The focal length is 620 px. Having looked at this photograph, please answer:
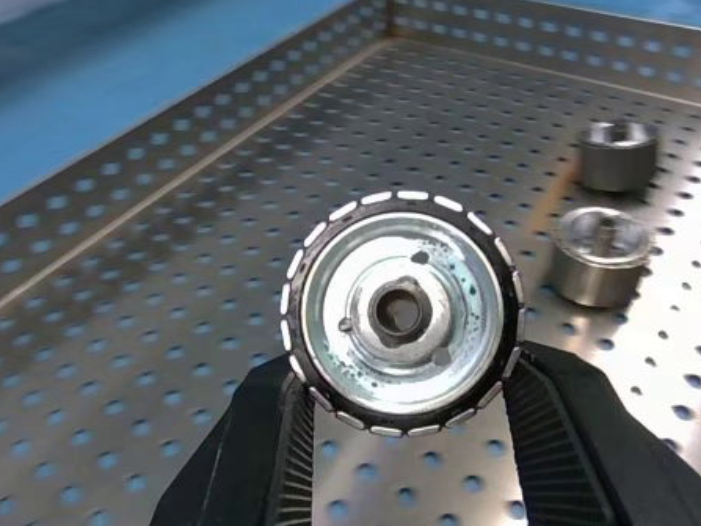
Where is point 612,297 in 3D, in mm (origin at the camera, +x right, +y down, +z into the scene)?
(103, 14, 244)

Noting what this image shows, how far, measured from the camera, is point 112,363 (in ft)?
0.79

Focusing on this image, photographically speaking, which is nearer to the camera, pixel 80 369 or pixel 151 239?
pixel 80 369

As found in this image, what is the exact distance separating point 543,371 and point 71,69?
44.6 centimetres

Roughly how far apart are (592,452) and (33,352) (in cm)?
23.5

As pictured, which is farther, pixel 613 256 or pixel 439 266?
pixel 613 256

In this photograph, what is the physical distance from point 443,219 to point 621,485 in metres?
0.04

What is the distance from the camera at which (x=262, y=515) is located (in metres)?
0.06

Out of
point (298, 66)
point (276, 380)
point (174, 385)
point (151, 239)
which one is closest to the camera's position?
point (276, 380)

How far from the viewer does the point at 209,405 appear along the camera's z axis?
22.4cm

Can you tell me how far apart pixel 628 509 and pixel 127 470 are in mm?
185

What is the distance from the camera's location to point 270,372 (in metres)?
0.09

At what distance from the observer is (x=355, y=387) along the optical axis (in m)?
0.09

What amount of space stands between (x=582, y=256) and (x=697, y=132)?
15.8cm

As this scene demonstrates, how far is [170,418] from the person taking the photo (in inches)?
8.72

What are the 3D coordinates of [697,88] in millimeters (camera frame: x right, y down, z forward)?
(199, -100, 357)

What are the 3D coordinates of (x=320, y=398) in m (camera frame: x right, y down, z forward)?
(-0.004, 0.020, 0.091)

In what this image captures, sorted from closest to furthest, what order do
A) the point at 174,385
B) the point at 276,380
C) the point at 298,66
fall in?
the point at 276,380 < the point at 174,385 < the point at 298,66

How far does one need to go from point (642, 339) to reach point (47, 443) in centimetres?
22.3

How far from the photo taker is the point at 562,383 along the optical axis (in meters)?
0.08

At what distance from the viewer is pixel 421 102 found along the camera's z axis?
14.83 inches

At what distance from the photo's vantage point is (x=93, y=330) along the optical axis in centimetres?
25.3

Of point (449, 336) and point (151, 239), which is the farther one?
point (151, 239)
